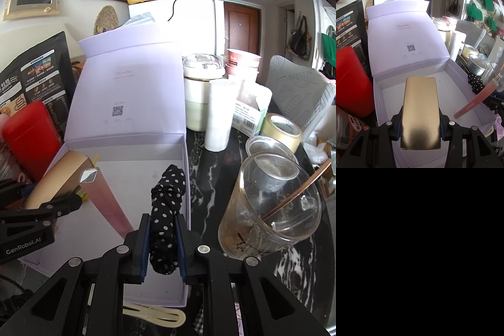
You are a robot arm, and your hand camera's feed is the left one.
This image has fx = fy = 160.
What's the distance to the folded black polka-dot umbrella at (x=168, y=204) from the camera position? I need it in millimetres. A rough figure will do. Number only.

118

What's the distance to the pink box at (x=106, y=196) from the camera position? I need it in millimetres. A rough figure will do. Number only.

99

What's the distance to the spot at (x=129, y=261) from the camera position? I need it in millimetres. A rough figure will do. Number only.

67

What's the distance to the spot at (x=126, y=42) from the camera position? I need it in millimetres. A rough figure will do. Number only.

261

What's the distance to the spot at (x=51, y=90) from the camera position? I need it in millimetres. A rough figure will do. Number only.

235

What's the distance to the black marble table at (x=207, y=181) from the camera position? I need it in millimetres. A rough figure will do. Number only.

248

